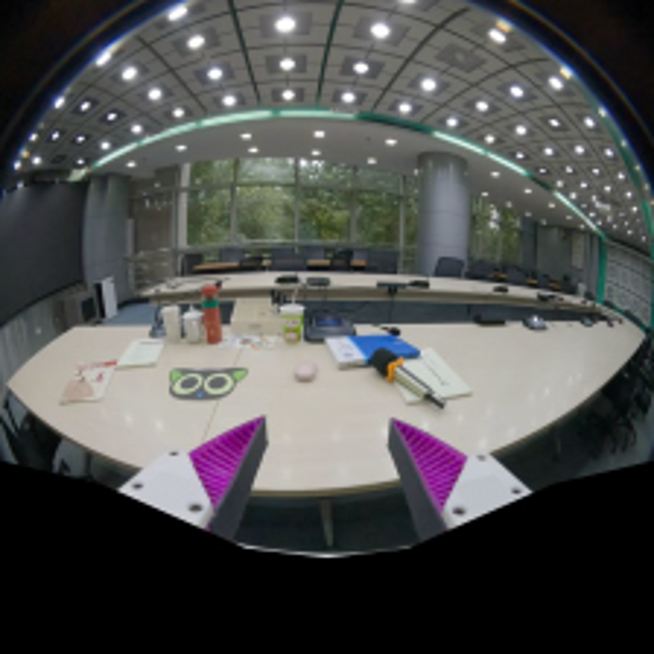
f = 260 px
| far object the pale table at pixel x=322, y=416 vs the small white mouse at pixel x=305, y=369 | the small white mouse |
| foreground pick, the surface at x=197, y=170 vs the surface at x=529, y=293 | the surface at x=529, y=293 |
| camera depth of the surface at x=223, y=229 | 495 cm |
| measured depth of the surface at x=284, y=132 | 325 cm |
